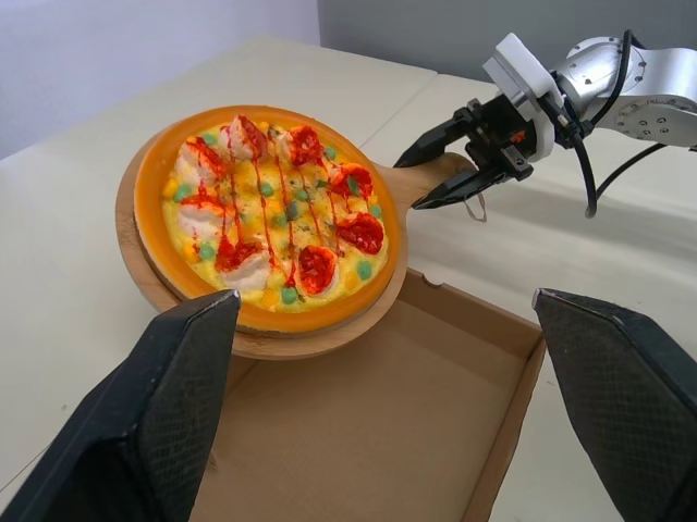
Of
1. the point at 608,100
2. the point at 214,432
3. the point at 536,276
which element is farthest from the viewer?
the point at 536,276

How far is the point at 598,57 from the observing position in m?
0.316

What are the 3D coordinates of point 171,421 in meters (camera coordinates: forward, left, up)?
(0.065, 0.027, -0.024)

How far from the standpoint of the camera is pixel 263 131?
11.91 inches

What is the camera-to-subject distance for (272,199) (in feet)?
0.930

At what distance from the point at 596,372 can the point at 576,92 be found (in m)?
0.302

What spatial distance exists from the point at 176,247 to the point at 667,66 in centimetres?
35.7

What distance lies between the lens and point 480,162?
341 mm

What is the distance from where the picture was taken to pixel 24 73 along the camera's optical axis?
65.3 cm

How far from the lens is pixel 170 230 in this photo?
0.254 m

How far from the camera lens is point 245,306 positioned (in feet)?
0.806

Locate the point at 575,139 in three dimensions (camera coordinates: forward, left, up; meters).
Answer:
(0.293, -0.155, 0.085)

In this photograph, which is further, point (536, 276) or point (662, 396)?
point (536, 276)

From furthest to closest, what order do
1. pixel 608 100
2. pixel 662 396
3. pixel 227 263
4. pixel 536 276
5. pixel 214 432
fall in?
pixel 536 276
pixel 608 100
pixel 227 263
pixel 214 432
pixel 662 396

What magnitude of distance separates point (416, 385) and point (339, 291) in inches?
3.95

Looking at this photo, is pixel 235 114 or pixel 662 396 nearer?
pixel 662 396

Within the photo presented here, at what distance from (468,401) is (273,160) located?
0.218 metres

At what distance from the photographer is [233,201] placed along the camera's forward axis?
273mm

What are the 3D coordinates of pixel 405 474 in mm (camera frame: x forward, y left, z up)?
(271, -35, -135)

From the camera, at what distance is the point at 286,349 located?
0.250m

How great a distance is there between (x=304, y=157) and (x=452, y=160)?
13.5cm

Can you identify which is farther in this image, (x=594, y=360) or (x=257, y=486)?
(x=257, y=486)

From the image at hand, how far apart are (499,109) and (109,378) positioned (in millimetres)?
312
